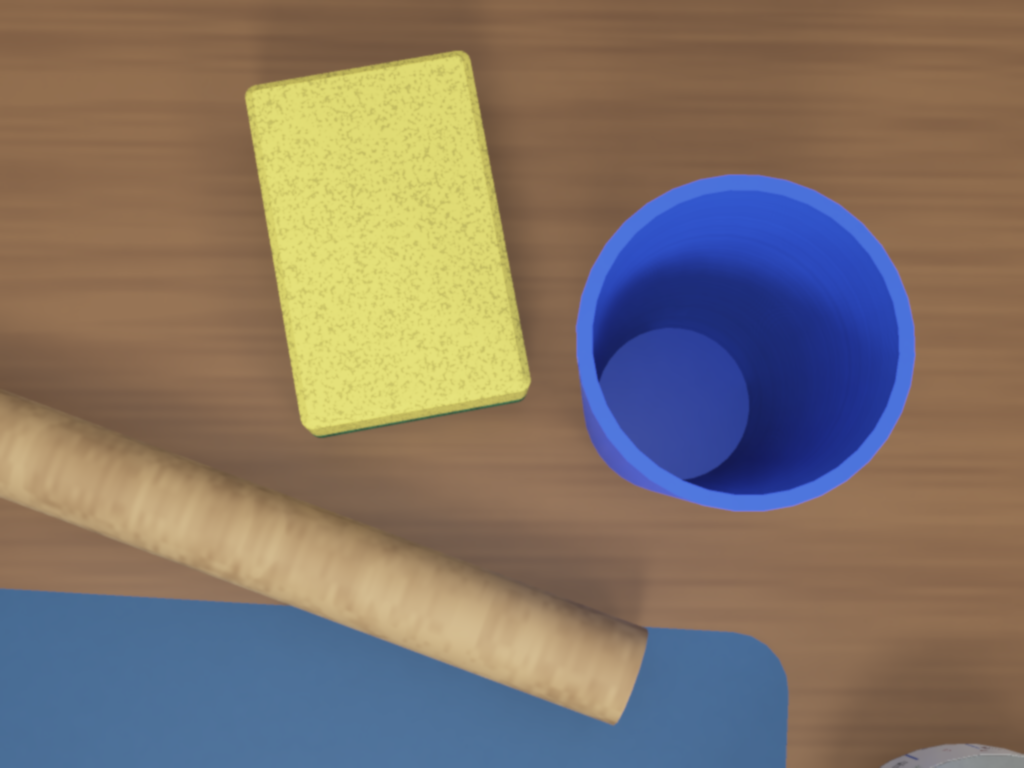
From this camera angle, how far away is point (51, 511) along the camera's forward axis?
394mm

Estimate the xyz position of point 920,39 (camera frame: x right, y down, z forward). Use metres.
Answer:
(0.110, -0.093, 0.435)

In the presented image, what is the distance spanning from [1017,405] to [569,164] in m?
0.13

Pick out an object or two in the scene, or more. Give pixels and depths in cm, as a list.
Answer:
- sponge (387,244): 39.6 cm

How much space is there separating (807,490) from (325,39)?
198 millimetres

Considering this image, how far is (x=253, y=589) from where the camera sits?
1.300ft

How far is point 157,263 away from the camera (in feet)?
1.38

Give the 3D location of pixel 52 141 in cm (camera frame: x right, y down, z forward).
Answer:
(-12.1, -6.4, 42.5)

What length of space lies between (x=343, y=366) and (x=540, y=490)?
6.3cm

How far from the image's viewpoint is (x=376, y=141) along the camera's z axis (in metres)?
0.40

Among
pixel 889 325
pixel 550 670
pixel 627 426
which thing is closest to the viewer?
pixel 889 325

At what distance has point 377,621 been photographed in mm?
390

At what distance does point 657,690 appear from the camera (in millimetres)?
412

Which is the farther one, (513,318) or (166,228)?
(166,228)

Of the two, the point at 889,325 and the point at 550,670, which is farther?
the point at 550,670

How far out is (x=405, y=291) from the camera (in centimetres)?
39.5

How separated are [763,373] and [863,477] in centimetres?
4.4

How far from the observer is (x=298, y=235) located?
1.298 ft
